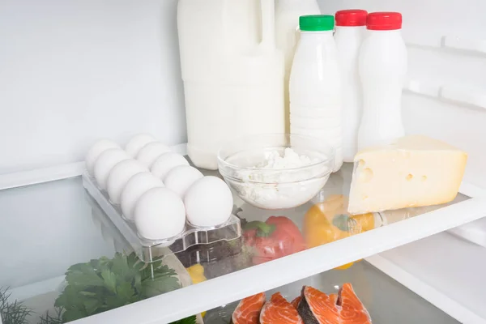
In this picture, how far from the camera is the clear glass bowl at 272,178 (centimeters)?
91.5

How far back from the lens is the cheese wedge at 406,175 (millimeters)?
919

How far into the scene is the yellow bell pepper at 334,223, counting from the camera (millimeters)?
897

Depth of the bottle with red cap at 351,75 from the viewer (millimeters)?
1037

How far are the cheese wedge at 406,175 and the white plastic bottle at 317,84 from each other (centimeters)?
15.9

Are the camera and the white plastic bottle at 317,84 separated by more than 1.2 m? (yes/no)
no

